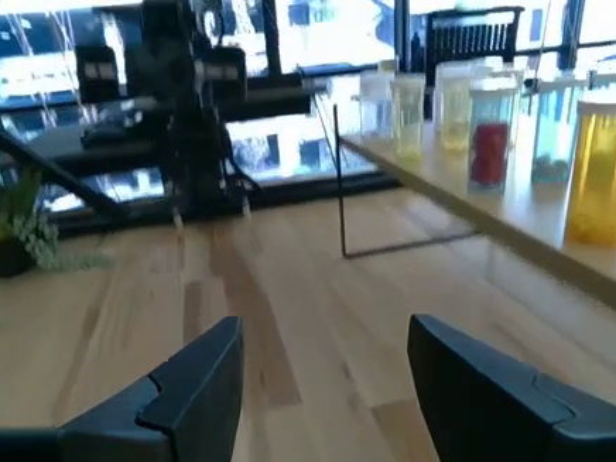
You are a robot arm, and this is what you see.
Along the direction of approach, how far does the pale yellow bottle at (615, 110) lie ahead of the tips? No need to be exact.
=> 9 centimetres
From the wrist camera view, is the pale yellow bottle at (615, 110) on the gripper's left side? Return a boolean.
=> false
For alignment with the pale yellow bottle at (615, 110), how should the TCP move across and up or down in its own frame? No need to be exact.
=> right by 11 centimetres; up by 5 centimetres
